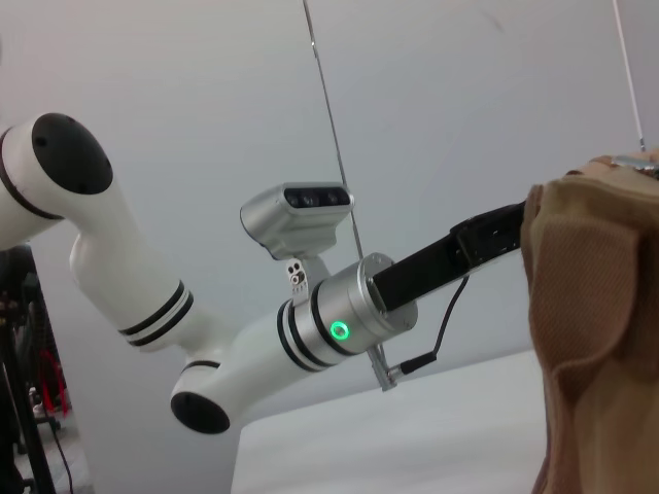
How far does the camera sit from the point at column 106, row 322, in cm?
About 77.7 cm
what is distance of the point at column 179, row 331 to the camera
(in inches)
About 20.1 in
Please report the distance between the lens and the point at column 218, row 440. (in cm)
About 80.3 cm
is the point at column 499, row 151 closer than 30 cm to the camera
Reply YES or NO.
NO
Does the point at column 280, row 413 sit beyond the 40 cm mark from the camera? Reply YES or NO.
YES
